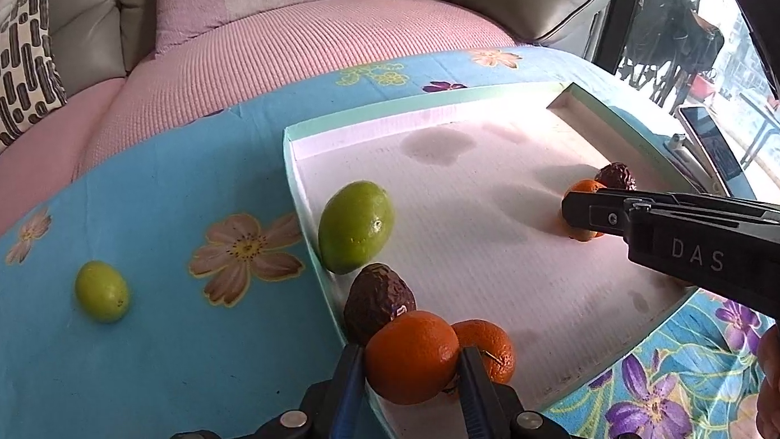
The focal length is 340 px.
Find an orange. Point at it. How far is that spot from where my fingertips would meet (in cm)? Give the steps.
Where the fingertips would meet: at (406, 353), depth ~ 13.1 cm
Orange: at (411, 355), depth ~ 10.9 cm
Ahead = object depth - fingertip depth = 10.9 - 13.1 = -2.2 cm
Right of the fingertips ~ 0.2 cm
Down from the fingertips ~ -0.5 cm
Straight-line distance = sqrt(ahead**2 + right**2 + down**2) = sqrt((-2.2)**2 + 0.2**2 + (-0.5)**2) = 2.3 cm
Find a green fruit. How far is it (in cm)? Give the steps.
Pixel: (359, 216)
Edge pixels: (332, 271), (376, 184)
Size in pixels = sqrt((376 - 332)**2 + (271 - 184)**2) = 97 px
Physical size ~ 5.3 cm
Depth = focal length * physical size / size in pixels = 340 * 5.3 / 97 = 18.6 cm
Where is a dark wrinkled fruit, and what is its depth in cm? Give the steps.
Pixel: (380, 295)
Edge pixels: (344, 320), (402, 279)
Size in pixels = sqrt((402 - 344)**2 + (320 - 279)**2) = 71 px
Physical size ~ 3.2 cm
Depth = focal length * physical size / size in pixels = 340 * 3.2 / 71 = 15.3 cm
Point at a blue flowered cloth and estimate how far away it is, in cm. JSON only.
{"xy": [190, 348], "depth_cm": 16.2}
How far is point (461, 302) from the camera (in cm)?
18.3
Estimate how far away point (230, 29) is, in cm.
47.0
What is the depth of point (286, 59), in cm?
37.7
